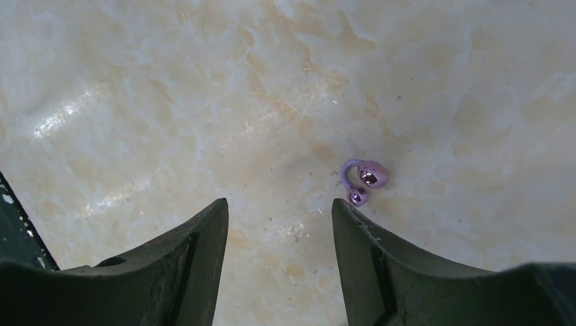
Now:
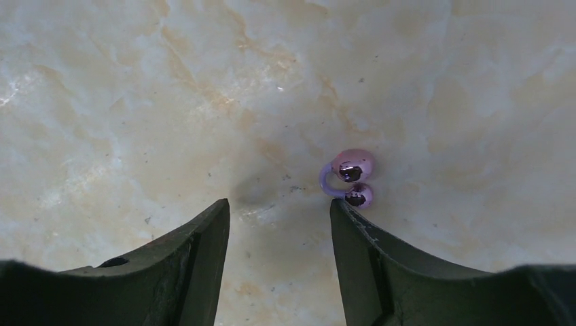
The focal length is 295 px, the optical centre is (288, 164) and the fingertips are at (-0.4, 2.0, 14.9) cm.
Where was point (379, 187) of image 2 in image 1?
[410, 184]
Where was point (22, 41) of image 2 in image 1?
[143, 62]
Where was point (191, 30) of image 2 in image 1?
[269, 56]
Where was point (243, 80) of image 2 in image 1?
[305, 94]
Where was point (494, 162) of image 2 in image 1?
[511, 167]
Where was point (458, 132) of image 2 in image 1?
[479, 140]
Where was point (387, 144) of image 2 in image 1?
[419, 149]
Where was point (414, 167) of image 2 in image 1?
[442, 168]
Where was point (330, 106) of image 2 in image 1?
[373, 116]
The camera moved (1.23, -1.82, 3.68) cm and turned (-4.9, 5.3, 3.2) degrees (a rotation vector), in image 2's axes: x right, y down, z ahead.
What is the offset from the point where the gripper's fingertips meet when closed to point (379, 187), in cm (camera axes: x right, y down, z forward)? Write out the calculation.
Match in image 1: (410, 184)
Lens distortion: small
Corrected for the turn = (410, 184) rotated by (4.9, -5.3, -3.2) degrees = (379, 153)
Disparity in y = 153 - 187 = -34 px
Pixels from centre = 153 - 164 = -11 px
Depth = (focal length * move down - pixels from centre * move ahead) / disparity = (295 * (-1.82) - (-11) * 3.68) / (-34) = (-536.9 - (-40.48)) / (-34) = -496.42 / (-34) = 14.6 cm
Right of the camera = (x - centre x) * depth / focal length = (379 - 288) * 14.6 / 295 = 4.5 cm
Down from the camera = (y - centre y) * depth / focal length = (187 - 164) * 14.6 / 295 = 1.1 cm
Offset = (right, down, depth) - fingertips = (4.5, 1.1, 14.6) - (-0.4, 2.0, 14.9) = (4.9, -0.9, -0.3) cm
Between the fingers? maybe
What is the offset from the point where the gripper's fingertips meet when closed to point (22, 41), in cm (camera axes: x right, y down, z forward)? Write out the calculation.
Match in image 1: (143, 62)
Lens distortion: small
Corrected for the turn = (143, 62) rotated by (4.9, -5.3, -3.2) degrees = (95, 36)
Disparity in x = 95 - 22 = 73 px
Pixels from centre = 95 - 288 = -193 px
Depth = (focal length * move right - pixels from centre * move ahead) / disparity = (295 * 1.23 - (-193) * 3.68) / 73 = (362.85 - (-710.24)) / 73 = 1073.09 / 73 = 14.7 cm
Right of the camera: about -13.4 cm
Down from the camera: about -6.3 cm
Offset = (right, down, depth) - fingertips = (-13.4, -6.3, 14.7) - (-0.4, 2.0, 14.9) = (-13.0, -8.3, -0.2) cm
Between the fingers? no
